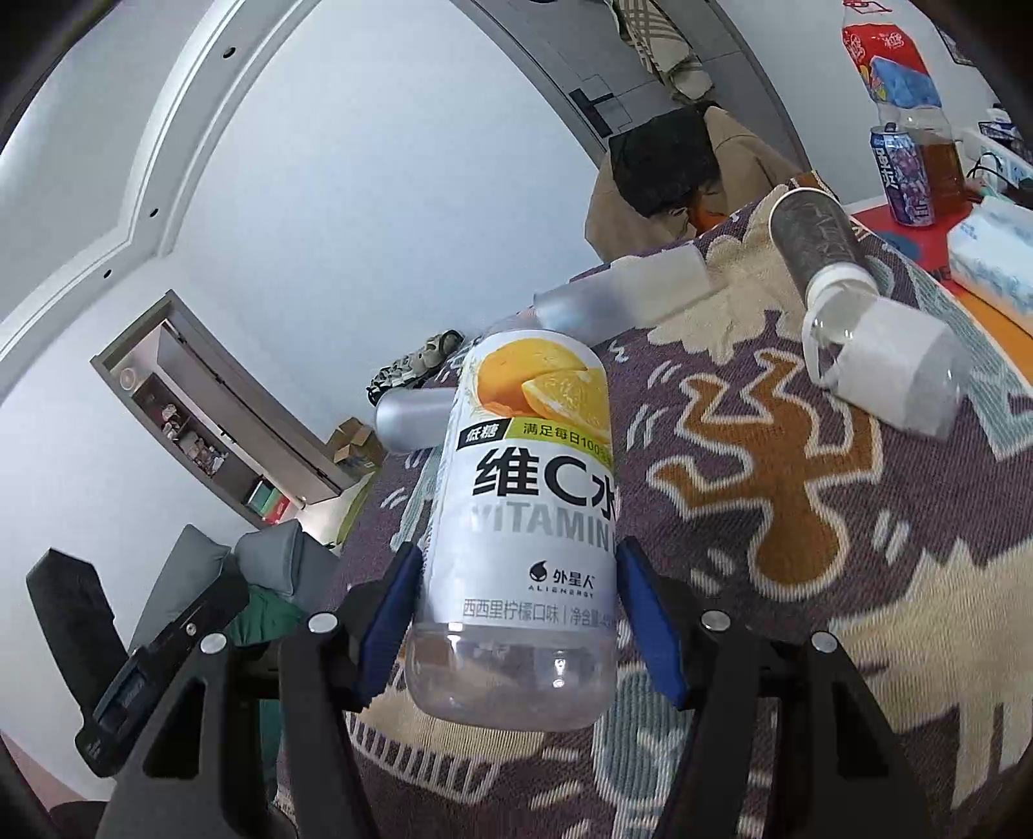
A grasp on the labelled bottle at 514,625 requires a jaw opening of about 2.1 inches.
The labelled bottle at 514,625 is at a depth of 3.4 inches.
